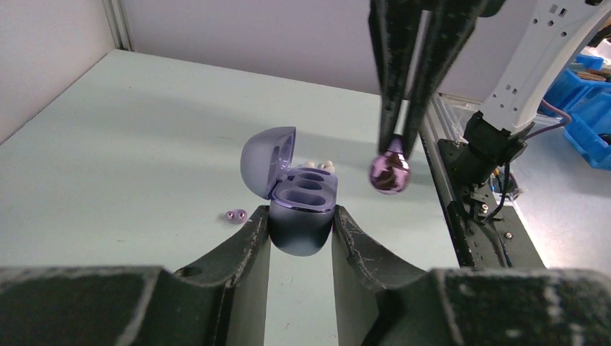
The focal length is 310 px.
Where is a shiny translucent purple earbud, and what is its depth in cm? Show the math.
Position in the image: (389, 172)
Endpoints: (369, 172), (407, 161)
Apparent size = √((407 − 369)² + (172 − 161)²) = 40 px
Physical size ≈ 1.7 cm
Distance from the camera = focal length × physical size ÷ apparent size = 310 × 1.7 ÷ 40 = 13.2 cm
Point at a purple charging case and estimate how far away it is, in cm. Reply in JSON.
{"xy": [300, 187], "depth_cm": 14.1}
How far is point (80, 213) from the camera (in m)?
0.408
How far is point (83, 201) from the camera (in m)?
0.421
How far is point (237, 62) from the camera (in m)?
0.771
